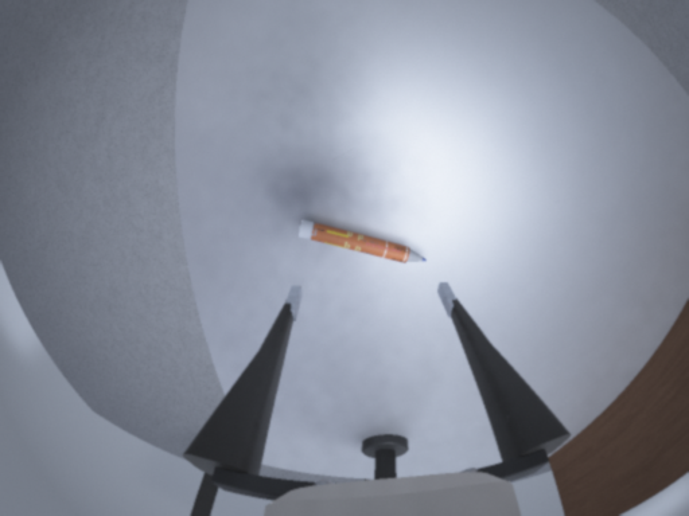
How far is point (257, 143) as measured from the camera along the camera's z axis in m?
0.202

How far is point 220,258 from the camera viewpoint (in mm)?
258

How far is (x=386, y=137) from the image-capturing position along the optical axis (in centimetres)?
19.5

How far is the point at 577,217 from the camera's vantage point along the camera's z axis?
207 mm

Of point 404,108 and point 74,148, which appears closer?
point 404,108

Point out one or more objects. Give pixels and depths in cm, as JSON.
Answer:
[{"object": "marker", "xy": [358, 242], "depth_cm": 22.4}]

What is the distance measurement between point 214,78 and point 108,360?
2863mm

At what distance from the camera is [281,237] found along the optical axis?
0.242 m

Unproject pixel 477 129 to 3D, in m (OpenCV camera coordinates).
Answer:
(0.108, -0.104, 0.184)

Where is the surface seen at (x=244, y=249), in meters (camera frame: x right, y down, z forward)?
(-0.097, -0.008, 0.250)

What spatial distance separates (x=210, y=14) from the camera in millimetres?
144

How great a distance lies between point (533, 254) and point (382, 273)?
0.528 feet

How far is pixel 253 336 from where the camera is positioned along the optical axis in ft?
1.007

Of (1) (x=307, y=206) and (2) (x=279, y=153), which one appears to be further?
(1) (x=307, y=206)

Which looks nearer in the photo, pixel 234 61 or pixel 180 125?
pixel 234 61

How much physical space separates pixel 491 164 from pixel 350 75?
5.35 inches

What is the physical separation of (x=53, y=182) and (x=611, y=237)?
230.9 cm

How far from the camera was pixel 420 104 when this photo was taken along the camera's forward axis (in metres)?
0.180
